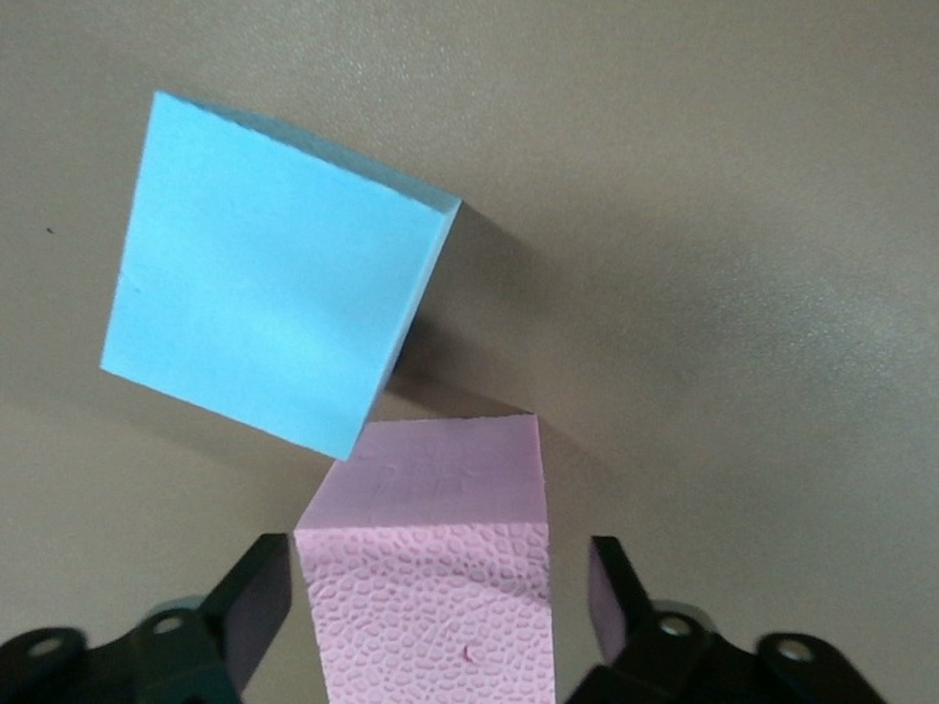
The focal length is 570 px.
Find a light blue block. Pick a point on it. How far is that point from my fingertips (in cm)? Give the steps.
Where the fingertips would meet: pixel (438, 573), depth ≈ 16.4 cm
Light blue block: pixel (282, 253), depth ≈ 11.5 cm
Forward = object depth - fingertip depth = 11.5 - 16.4 = -4.9 cm
Right of the fingertips ≈ -2.9 cm
Down from the fingertips ≈ -8.4 cm
Distance = sqrt(forward^2 + right^2 + down^2) = sqrt((-4.9)^2 + (-2.9)^2 + (-8.4)^2) = 10.1 cm
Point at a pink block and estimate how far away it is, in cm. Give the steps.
Pixel: (421, 534)
Edge pixels: (302, 569), (547, 558)
Size in the image = sqrt((547 - 302)^2 + (569 - 558)^2) = 245 px
Physical size ≈ 5.9 cm
Distance from the camera = focal length * physical size / size in the image = 570 * 5.9 / 245 = 13.7 cm
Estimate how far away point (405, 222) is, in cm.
11.3
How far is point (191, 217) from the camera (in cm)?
11.3
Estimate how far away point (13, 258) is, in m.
0.179
